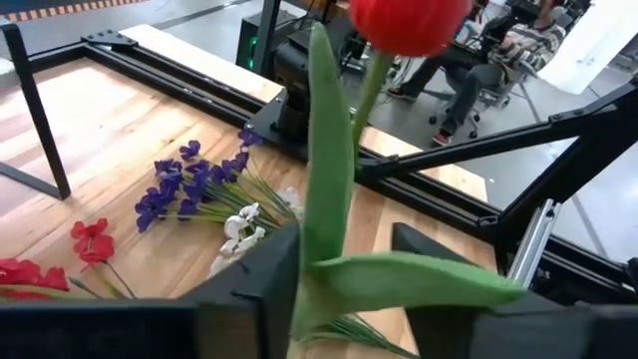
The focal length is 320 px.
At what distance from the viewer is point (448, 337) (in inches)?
2.92

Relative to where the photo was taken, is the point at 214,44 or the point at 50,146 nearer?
the point at 50,146

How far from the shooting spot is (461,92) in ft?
7.965

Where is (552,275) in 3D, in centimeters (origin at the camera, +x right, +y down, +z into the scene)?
(35.9, 14.5, 49.5)

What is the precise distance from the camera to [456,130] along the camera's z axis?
2.533 m

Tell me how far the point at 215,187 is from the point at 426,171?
1.251 feet

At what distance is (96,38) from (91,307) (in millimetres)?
676

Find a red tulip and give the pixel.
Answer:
(409,20)

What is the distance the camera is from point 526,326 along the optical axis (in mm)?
51

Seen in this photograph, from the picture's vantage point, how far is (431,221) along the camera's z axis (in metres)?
0.500

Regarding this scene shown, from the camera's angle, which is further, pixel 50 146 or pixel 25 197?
pixel 25 197

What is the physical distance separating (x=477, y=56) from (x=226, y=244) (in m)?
1.553

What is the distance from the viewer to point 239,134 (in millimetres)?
437

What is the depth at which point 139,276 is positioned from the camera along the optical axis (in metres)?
0.305

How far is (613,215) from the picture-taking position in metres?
2.509

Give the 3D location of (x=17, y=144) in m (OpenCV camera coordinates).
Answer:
(-0.354, -0.044, 0.372)

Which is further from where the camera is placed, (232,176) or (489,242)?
(489,242)

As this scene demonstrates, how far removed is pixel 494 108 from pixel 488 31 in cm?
235.3
